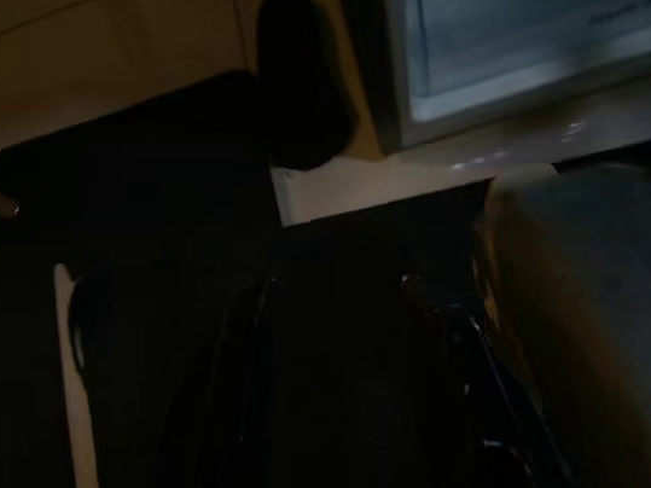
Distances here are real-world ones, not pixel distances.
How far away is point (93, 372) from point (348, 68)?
50.7 cm

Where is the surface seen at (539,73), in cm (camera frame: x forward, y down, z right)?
(47.1, -16.3, 20.4)

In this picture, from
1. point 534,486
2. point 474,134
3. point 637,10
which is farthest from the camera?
point 474,134

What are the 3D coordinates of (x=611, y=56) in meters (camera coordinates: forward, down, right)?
(0.458, -0.174, 0.265)

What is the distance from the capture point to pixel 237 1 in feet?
2.163

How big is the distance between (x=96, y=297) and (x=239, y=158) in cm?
26.7

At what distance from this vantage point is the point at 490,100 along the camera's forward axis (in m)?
0.483

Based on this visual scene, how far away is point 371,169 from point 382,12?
0.995 ft

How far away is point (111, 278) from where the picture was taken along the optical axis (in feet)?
2.115

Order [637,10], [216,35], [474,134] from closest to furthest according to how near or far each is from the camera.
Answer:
[637,10] < [474,134] < [216,35]

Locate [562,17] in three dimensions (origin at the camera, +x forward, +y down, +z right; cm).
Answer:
(42.8, -19.7, 20.6)

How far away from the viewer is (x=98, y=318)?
643 mm

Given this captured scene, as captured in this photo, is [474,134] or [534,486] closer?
[534,486]

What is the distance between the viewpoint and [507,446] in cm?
6.8

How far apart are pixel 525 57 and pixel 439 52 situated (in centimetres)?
9.5

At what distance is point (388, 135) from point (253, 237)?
21.0 centimetres

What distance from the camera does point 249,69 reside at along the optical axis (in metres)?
0.642

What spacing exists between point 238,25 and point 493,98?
36.2 cm

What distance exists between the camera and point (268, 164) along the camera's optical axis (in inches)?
24.25

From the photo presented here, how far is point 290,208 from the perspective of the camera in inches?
23.66

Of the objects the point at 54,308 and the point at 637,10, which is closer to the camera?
the point at 637,10

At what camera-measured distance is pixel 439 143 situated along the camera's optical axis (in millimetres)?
569

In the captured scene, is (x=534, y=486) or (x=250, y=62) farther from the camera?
(x=250, y=62)
